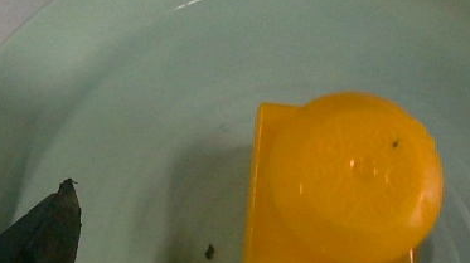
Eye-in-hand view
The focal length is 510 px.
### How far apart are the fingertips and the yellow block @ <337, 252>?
Distance from the fingertips to the yellow block @ <337, 252>: 1.0 inches.

